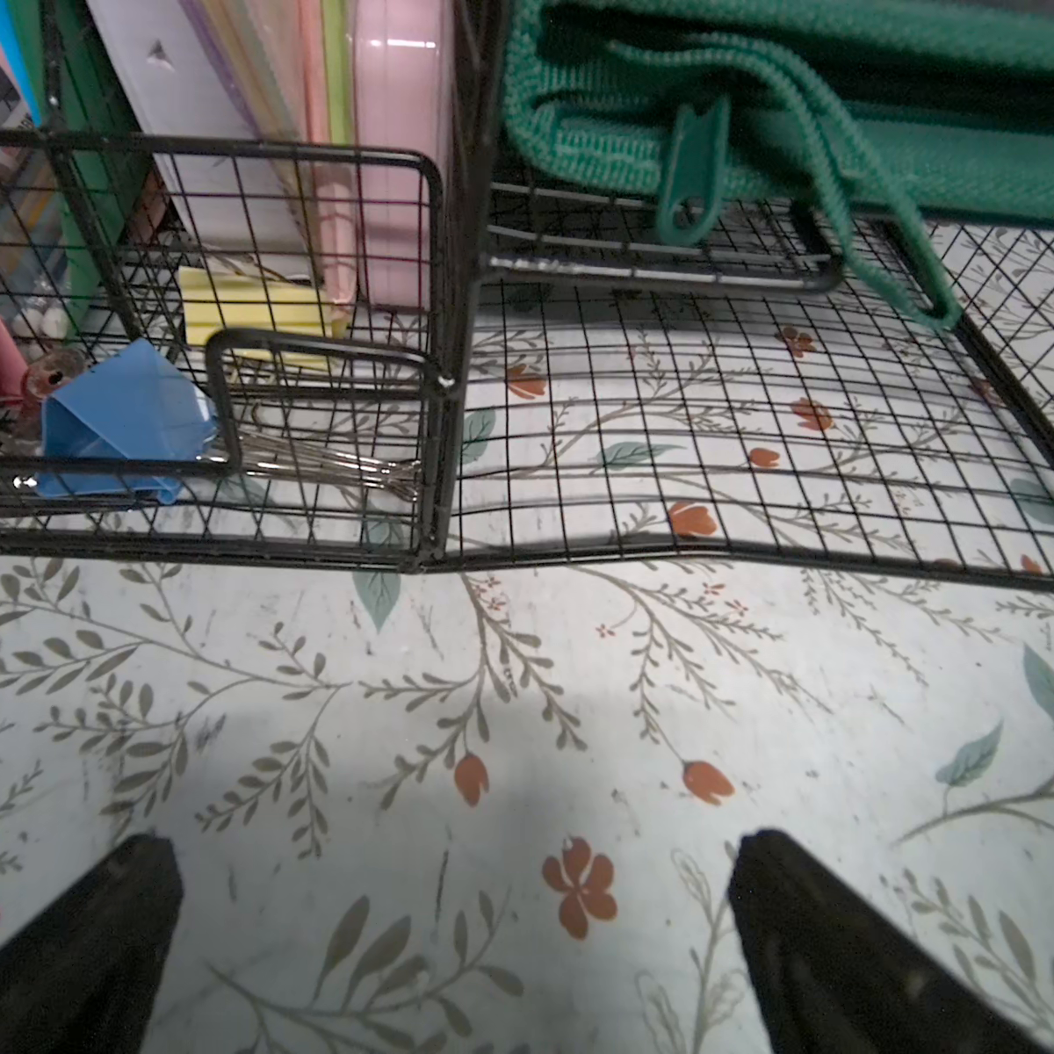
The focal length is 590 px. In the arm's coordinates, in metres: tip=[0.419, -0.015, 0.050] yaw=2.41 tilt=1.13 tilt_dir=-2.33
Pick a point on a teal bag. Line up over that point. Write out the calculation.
Teal bag: pixel (901, 107)
Going straight down, the gripper lands at: (438, 898)
Error right in the image ≈ 0.074 m
Error up in the image ≈ 0.097 m
Image right, in the arm's axes = (cos(yaw), sin(yaw)) = (cos(2.41), sin(2.41)) = (-0.744, 0.668)
Image up, in the arm's axes = (-sin(yaw), cos(yaw)) = (-0.668, -0.744)
Move = error right * image right + error up * image up = 0.074 * (-0.744, 0.668) + 0.097 * (-0.668, -0.744) = (-0.120, -0.023) m
Target = tip + move = (0.419, -0.015) + (-0.120, -0.023) = (0.299, -0.038) m
Distance to move = sqrt((-0.120)^2 + (-0.023)^2) = 0.122 m
Already lined up (within 0.02 m)? 0.122 >= 0.02, so no
